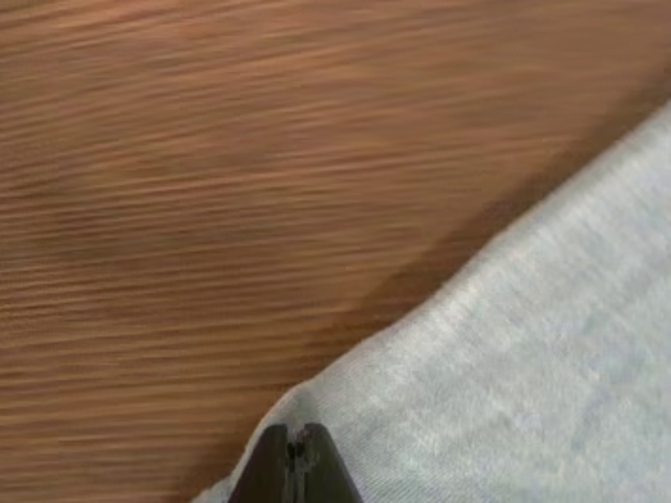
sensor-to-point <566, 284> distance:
10.3 cm.
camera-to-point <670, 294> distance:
10.2 cm.
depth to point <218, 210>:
10.7 cm.
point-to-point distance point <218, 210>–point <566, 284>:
6.0 cm.
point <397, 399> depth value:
10.1 cm.
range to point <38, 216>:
10.8 cm.
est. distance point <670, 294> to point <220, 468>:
7.9 cm.
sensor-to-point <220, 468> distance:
10.2 cm.
